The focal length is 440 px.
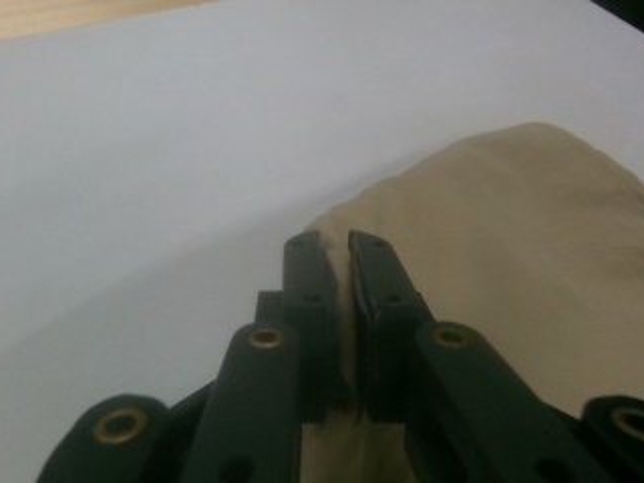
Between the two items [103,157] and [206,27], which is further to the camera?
[206,27]

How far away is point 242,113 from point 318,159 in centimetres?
4.5

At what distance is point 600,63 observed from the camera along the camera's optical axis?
15.23 inches

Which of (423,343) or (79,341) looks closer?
(423,343)

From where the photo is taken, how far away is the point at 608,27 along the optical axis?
44.9 centimetres

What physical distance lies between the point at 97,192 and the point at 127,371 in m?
0.073

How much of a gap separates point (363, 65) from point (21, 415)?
0.814 ft

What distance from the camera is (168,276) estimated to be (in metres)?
0.153

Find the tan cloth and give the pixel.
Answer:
(512, 250)

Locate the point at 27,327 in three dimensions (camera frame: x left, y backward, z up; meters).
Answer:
(0.091, -0.129, -0.027)

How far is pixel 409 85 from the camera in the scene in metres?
0.275

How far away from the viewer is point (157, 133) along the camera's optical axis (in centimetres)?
19.0

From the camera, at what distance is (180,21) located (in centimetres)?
24.4

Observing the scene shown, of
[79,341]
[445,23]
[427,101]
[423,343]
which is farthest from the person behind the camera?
[445,23]

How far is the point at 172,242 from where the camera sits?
0.161 m

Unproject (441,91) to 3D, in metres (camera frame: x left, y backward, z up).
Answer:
(-0.075, -0.282, 0.095)

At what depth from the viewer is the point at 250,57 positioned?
0.243 meters

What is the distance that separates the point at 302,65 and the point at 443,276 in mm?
151
